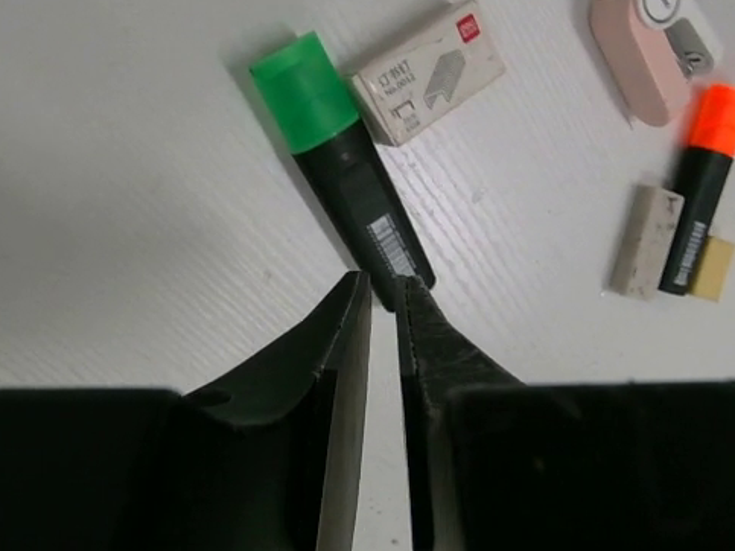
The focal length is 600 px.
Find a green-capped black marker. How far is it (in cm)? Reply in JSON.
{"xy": [306, 96], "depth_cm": 18.9}
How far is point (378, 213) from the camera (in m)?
0.211
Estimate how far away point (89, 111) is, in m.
0.178
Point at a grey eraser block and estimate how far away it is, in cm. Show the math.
Location: (655, 212)
Edge pixels: (631, 295), (662, 188)
Size in pixels = √((662 - 631)² + (295 - 188)²) = 111 px
Physical size ≈ 5.2 cm
Distance = focal length × physical size / size in pixels = 600 × 5.2 / 111 = 28.1 cm
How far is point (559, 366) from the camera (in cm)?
28.3
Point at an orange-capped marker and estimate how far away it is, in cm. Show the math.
Location: (702, 169)
Edge pixels: (665, 291), (730, 86)
Size in pixels = √((730 - 665)² + (291 - 86)²) = 215 px
Physical size ≈ 10.4 cm
Distance = focal length × physical size / size in pixels = 600 × 10.4 / 215 = 29.0 cm
